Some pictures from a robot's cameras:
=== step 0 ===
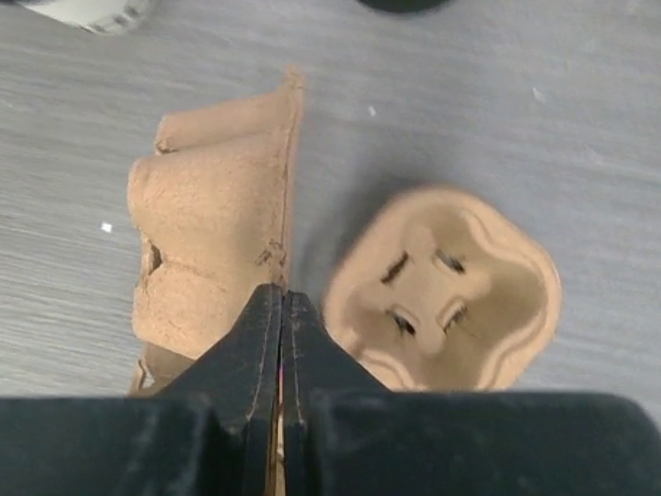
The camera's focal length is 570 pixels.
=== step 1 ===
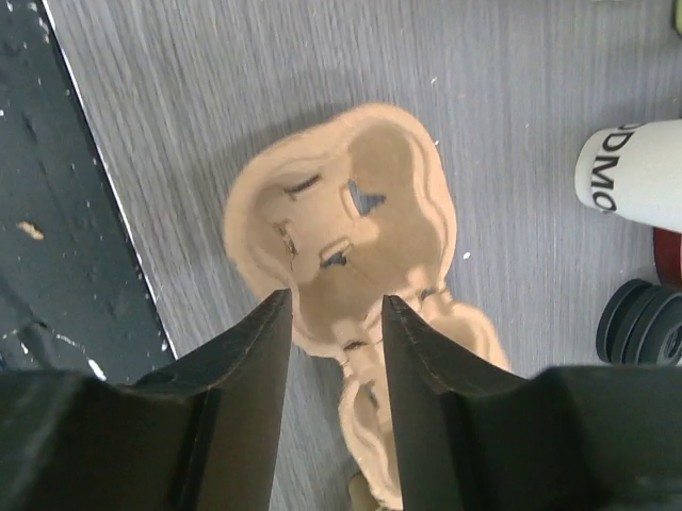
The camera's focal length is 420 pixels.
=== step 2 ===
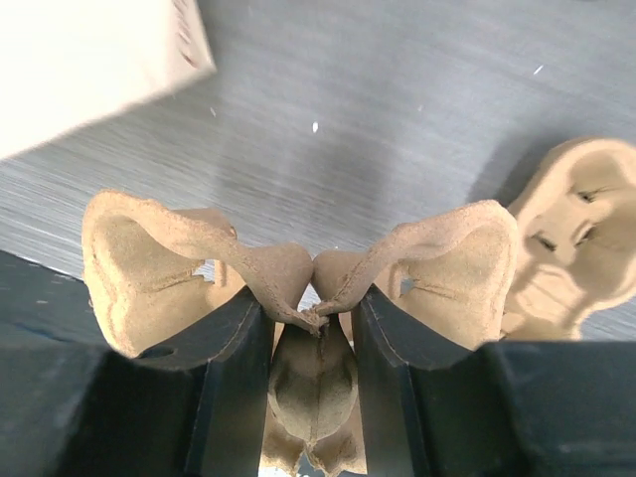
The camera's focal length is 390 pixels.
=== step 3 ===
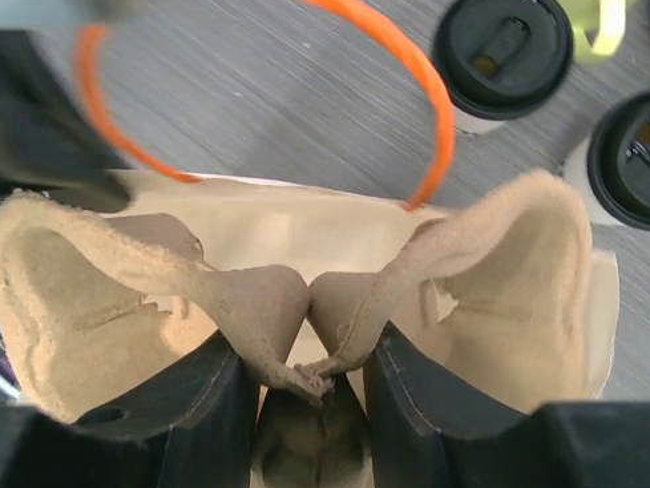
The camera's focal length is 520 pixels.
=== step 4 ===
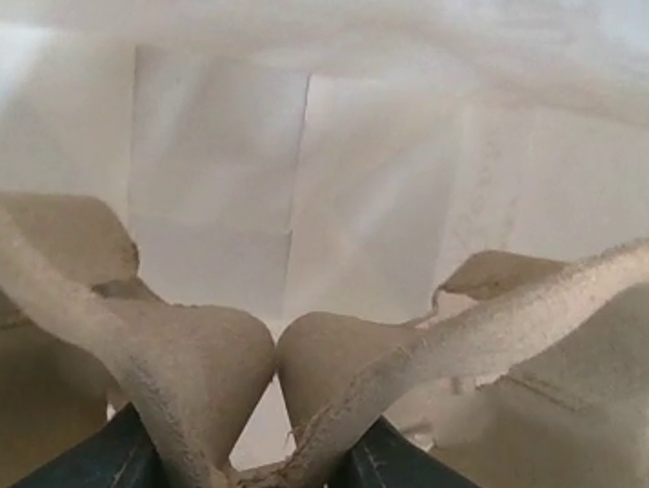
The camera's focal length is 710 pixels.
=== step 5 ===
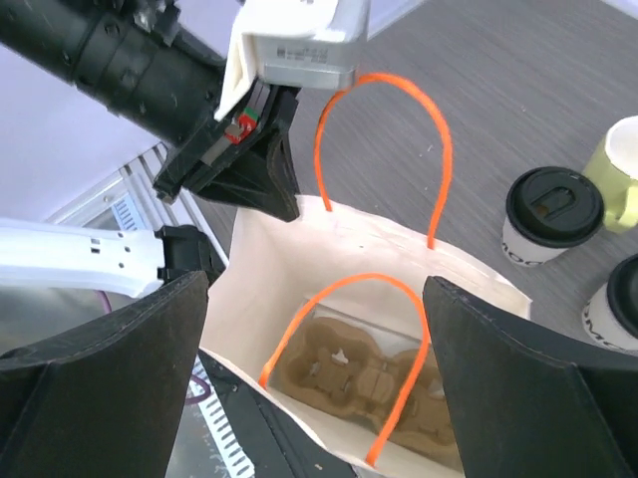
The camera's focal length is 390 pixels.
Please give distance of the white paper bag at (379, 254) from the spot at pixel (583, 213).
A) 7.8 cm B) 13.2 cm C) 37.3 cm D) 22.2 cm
D) 22.2 cm
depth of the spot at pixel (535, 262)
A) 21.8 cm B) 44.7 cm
B) 44.7 cm
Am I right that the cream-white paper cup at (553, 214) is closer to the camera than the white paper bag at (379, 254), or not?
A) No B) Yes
A) No
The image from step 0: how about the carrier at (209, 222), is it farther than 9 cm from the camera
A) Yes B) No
A) Yes
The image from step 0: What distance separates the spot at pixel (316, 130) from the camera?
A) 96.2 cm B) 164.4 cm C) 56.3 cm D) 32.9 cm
D) 32.9 cm
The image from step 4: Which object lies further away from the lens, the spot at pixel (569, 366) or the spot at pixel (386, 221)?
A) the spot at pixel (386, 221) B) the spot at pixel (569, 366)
A) the spot at pixel (386, 221)
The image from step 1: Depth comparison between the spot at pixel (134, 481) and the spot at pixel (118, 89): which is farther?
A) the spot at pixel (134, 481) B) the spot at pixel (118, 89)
B) the spot at pixel (118, 89)
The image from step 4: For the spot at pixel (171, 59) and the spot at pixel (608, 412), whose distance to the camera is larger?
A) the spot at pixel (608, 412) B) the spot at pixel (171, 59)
B) the spot at pixel (171, 59)
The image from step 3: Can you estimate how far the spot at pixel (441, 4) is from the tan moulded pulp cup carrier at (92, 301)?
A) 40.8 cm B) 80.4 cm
A) 40.8 cm
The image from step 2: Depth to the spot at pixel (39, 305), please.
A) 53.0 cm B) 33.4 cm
B) 33.4 cm
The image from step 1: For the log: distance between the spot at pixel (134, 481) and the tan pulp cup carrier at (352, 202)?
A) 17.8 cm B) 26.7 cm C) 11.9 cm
A) 17.8 cm
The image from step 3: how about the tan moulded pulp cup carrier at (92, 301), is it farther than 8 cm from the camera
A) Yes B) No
A) Yes
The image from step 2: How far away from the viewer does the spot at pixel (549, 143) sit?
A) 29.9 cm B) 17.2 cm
A) 29.9 cm
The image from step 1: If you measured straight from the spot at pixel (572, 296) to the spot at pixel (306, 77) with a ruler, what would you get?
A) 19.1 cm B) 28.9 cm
B) 28.9 cm
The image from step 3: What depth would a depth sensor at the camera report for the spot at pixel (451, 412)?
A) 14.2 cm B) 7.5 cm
B) 7.5 cm
